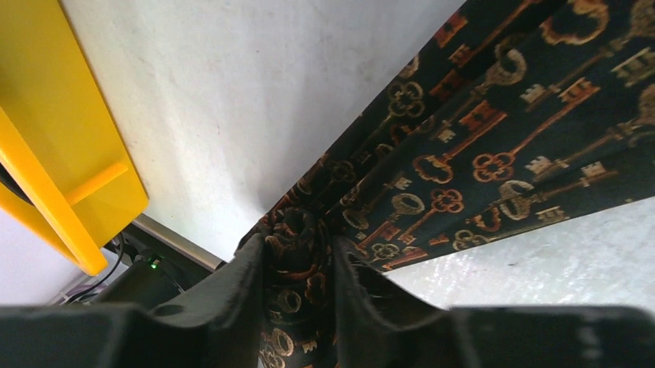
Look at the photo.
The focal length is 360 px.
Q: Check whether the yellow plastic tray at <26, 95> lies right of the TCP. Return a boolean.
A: False
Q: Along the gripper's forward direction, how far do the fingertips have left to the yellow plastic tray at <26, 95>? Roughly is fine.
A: 6 centimeters
